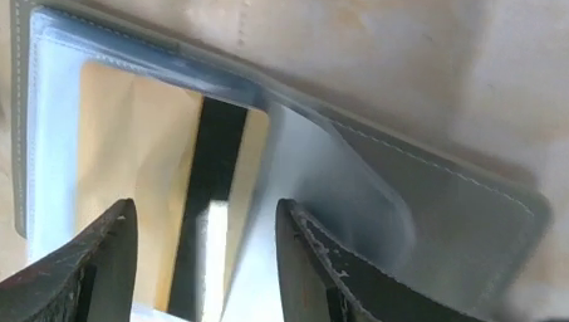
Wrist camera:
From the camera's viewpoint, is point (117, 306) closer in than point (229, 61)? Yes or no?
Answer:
yes
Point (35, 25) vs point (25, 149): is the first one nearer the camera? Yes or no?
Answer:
yes
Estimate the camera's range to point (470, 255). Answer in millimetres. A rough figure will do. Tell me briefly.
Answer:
I'd say 150 mm.
